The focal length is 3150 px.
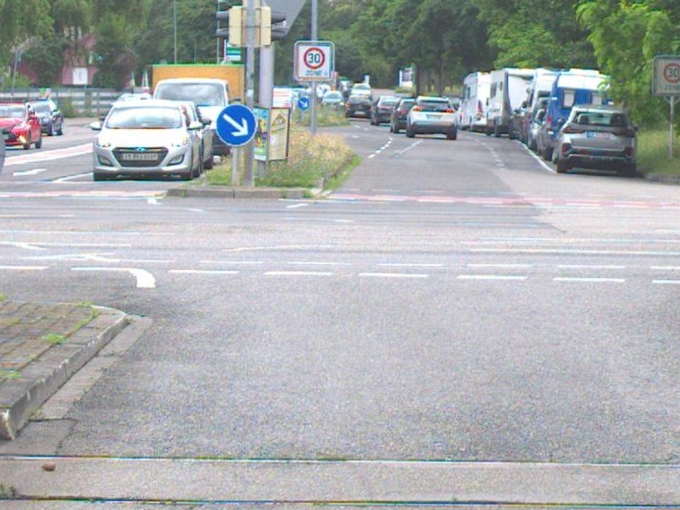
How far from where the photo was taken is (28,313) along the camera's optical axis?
62.1 ft

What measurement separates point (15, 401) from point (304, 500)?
2.50 metres

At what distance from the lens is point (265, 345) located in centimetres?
1774

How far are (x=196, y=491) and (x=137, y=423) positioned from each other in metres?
2.10

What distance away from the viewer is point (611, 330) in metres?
18.6

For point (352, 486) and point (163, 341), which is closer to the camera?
point (352, 486)

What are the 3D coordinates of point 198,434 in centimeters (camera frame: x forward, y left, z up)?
(1401, 63, -79)

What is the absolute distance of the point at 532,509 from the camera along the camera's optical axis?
38.7 ft

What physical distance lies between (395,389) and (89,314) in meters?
3.82

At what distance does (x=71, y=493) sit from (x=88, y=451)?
4.40 ft

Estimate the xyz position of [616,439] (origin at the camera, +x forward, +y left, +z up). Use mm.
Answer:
(14103, -1238, -819)

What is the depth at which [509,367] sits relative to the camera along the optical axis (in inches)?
653

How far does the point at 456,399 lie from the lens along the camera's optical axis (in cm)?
1527

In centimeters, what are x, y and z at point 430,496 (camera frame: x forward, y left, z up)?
(1218, -35, -93)

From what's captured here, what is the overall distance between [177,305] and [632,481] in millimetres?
7636

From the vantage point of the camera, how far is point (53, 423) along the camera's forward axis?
46.9 ft

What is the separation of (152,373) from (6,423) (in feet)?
8.22

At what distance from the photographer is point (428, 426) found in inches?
564

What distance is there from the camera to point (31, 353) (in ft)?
53.7
